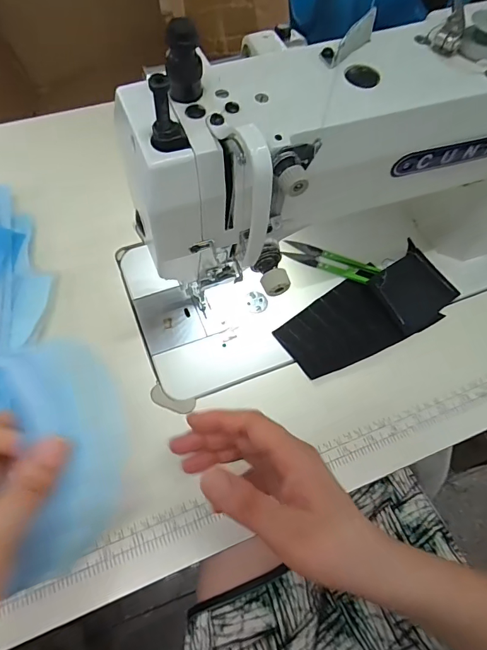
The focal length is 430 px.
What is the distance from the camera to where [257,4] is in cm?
58.2

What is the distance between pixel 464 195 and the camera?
1.331 feet

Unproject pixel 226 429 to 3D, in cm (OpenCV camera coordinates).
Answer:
(-1.2, 7.2, 29.6)

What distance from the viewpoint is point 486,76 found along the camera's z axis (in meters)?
0.26

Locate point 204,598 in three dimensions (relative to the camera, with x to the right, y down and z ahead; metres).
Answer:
(-0.037, 0.259, 0.409)

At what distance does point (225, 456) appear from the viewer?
12.67 inches

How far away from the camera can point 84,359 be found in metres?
0.39

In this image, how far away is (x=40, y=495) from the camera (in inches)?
8.40

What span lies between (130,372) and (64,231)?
0.18 meters

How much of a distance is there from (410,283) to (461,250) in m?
0.07

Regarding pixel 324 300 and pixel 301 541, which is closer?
pixel 301 541

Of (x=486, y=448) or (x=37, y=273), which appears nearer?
(x=37, y=273)

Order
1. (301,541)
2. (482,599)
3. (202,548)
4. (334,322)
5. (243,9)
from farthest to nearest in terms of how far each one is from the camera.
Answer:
(243,9)
(334,322)
(202,548)
(482,599)
(301,541)

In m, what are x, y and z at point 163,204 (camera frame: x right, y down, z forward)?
(-0.044, -0.067, 0.237)

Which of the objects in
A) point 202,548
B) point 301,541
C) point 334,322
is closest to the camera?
point 301,541

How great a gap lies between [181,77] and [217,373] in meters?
0.24

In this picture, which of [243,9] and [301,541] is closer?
[301,541]

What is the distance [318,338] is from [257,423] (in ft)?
0.50

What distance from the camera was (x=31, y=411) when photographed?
35.2cm

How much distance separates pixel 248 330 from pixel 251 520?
0.20m

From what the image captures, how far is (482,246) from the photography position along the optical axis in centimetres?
43.6

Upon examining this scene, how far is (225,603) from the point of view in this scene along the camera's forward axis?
0.39 meters

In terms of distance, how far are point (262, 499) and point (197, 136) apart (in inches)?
8.08
